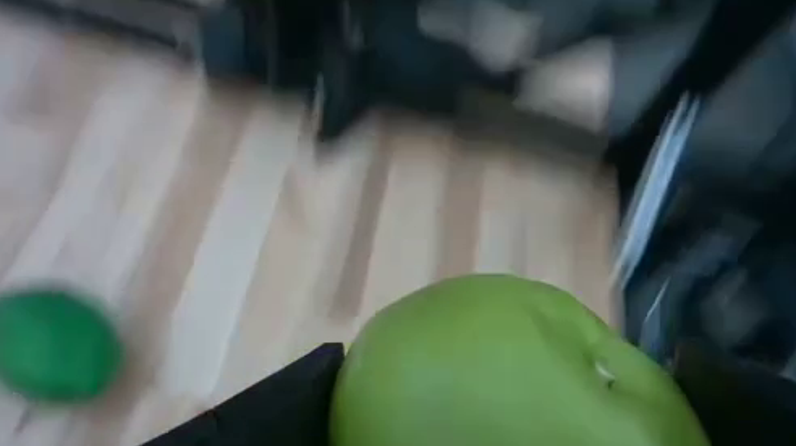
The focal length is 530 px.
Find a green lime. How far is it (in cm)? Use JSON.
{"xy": [49, 343], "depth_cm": 29.6}
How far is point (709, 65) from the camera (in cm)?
48.1
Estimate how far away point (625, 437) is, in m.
0.075
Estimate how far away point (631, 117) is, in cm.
54.7
